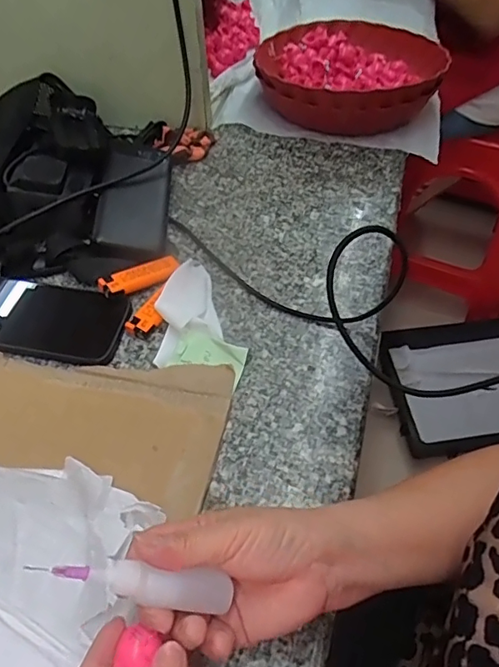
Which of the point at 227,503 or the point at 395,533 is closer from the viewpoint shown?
the point at 395,533

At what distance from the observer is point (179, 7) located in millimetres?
573

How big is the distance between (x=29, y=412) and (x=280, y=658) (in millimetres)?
270

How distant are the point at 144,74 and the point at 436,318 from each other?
1.039 meters

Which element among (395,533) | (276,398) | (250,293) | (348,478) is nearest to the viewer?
(395,533)

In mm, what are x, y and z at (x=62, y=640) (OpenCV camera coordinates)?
(-117, 192, 325)

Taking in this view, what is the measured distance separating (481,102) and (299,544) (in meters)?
1.046

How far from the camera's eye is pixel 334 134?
68.0 centimetres

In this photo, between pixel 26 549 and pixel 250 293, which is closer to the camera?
pixel 26 549

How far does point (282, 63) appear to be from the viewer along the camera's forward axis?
757 millimetres

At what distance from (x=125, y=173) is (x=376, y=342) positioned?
32.4 centimetres

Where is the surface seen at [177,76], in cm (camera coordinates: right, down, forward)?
(-8.4, -30.3, 62.2)

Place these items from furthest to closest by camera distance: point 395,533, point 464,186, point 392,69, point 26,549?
point 464,186, point 392,69, point 26,549, point 395,533

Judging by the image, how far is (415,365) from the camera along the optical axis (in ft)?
4.250

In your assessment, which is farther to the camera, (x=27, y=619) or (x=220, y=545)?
(x=27, y=619)

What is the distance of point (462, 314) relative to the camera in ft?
4.649

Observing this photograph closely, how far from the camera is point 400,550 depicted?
1.043 ft

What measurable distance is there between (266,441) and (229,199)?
310mm

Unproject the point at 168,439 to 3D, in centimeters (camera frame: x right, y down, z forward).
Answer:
(-6.4, 8.5, 41.6)

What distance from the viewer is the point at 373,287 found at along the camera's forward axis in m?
0.528

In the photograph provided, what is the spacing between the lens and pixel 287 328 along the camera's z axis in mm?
494

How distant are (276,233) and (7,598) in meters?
0.412

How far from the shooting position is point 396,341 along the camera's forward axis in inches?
51.11
